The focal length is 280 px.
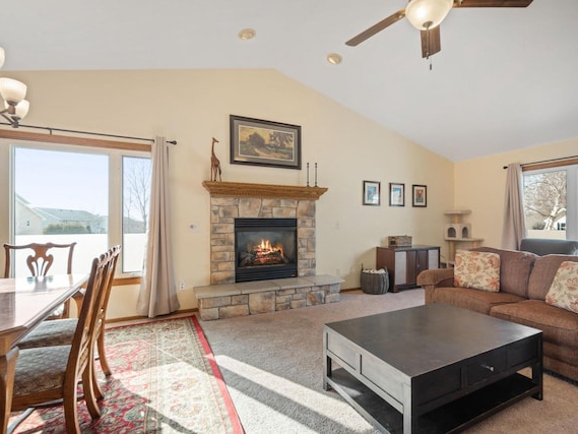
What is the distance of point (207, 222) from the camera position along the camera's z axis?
391 centimetres

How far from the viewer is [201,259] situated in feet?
12.6

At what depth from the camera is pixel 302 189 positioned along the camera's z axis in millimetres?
4202

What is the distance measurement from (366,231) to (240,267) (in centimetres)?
238

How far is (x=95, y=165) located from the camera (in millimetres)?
3457

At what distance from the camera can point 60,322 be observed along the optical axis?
2031 millimetres

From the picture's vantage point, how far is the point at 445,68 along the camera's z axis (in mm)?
3345

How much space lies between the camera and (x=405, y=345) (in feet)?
5.39

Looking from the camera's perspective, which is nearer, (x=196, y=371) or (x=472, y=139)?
(x=196, y=371)

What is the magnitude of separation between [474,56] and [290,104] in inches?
97.7

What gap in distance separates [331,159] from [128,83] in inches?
120

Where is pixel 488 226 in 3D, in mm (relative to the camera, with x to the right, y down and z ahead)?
(3851, 179, 5200)

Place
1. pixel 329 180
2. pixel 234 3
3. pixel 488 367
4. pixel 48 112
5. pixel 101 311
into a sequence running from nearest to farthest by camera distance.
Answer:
pixel 488 367
pixel 101 311
pixel 234 3
pixel 48 112
pixel 329 180

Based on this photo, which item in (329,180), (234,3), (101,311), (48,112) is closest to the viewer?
(101,311)

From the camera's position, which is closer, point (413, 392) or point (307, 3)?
point (413, 392)

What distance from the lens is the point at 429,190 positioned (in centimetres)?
561

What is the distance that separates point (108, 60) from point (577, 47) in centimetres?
488

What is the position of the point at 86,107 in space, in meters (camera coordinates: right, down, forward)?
(-2.34, -1.27, 3.31)

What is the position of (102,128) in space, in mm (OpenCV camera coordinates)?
(-2218, -1052, 3384)

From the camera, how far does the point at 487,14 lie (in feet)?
8.32

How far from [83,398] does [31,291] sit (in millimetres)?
811

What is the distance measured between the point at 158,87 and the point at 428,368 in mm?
4097

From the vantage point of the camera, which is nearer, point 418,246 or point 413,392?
point 413,392
